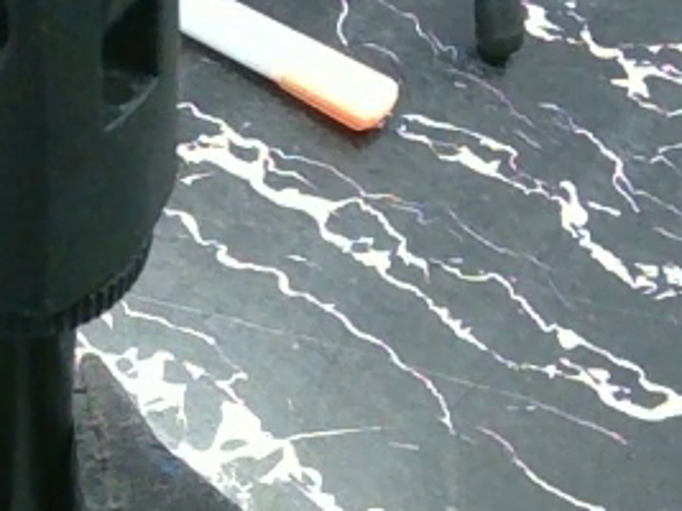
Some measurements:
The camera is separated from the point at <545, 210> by 18 in.
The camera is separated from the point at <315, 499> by 14 in.
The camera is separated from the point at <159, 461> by 4 in.
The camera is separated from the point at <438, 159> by 18 in.
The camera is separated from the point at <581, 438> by 15 in.
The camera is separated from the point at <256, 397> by 15 in.
